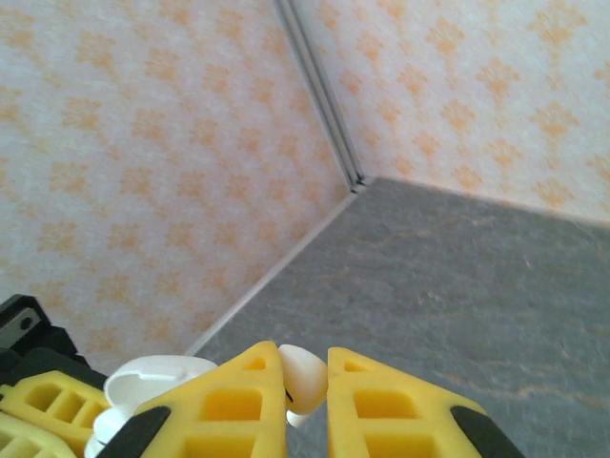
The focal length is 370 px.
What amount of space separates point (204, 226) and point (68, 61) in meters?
0.332

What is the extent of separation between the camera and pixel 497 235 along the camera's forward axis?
1.951ft

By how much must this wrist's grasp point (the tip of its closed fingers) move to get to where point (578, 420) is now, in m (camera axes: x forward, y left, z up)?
(0.288, -0.277, -0.165)

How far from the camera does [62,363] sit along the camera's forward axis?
0.157m

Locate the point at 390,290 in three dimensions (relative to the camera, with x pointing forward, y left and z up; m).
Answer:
(0.598, -0.131, -0.104)

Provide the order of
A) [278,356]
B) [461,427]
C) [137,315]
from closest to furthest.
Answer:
[461,427], [278,356], [137,315]

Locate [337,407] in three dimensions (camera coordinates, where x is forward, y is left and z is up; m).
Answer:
(0.064, -0.005, -0.031)

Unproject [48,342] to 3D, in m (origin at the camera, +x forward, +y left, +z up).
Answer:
(0.187, 0.132, -0.059)

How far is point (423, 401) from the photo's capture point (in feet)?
0.217

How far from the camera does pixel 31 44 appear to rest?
0.485 meters

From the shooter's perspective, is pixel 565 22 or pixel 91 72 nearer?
pixel 565 22

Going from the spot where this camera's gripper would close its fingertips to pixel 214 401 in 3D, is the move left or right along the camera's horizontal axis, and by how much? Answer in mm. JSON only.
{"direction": "left", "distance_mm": 18}

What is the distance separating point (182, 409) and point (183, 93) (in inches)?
25.24

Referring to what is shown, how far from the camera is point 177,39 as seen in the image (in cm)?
59.4

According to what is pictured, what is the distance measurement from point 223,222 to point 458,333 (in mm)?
464

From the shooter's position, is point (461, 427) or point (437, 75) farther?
point (437, 75)

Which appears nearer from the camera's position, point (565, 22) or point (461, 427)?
point (461, 427)

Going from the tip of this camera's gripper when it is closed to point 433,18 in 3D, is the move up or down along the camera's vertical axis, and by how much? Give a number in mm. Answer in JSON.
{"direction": "up", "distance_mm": 330}

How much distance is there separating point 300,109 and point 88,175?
418mm

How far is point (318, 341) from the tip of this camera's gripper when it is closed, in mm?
509

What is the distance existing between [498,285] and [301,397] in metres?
0.521

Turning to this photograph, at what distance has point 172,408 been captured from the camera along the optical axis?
0.063 m

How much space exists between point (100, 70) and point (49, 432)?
54.8cm

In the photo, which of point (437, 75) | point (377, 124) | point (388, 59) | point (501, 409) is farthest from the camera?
point (377, 124)

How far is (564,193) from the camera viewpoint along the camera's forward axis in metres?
0.553

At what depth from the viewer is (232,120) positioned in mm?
689

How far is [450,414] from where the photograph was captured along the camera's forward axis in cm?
6.1
